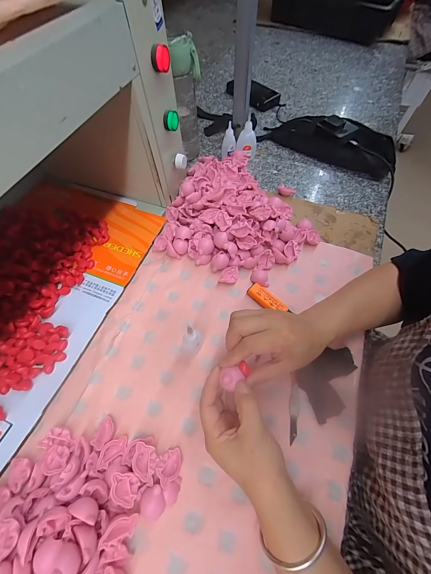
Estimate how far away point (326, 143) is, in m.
0.58
